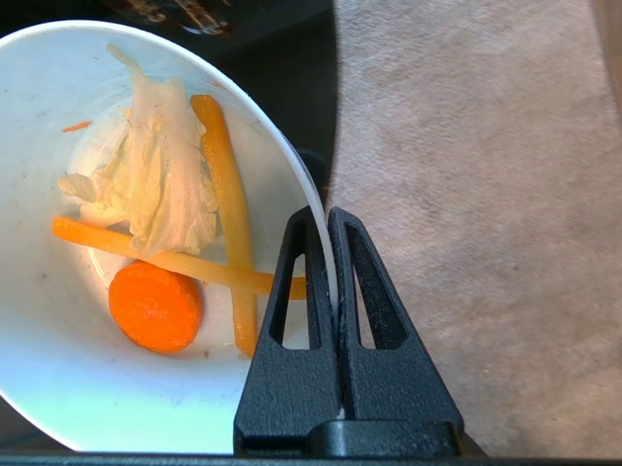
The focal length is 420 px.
The surface at (x=563, y=129) vs the surface at (x=223, y=137): how much deeper into the scene is the first? Write numbers in words.
Five hundred eighty-one millimetres
distance from camera to the surface at (x=305, y=92)? Write numbers in words.
Three hundred four millimetres
Roughly how much farther back than the surface at (x=37, y=40) is the surface at (x=203, y=358)? Write numbers in words.
Fifty-three millimetres
Is the separation between the surface at (x=572, y=323) and the camera under 300 millimetres?
No
At what distance from the camera does the surface at (x=393, y=74) appear? Write numbers in words.
Seven hundred twenty-eight millimetres
Between the surface at (x=572, y=323) and the surface at (x=203, y=358), how far is it? Write numbers in words.
Seven hundred seventy-six millimetres
The surface at (x=37, y=40) is how far from the surface at (x=305, y=92)? Write numbers in words.
Two hundred nineteen millimetres
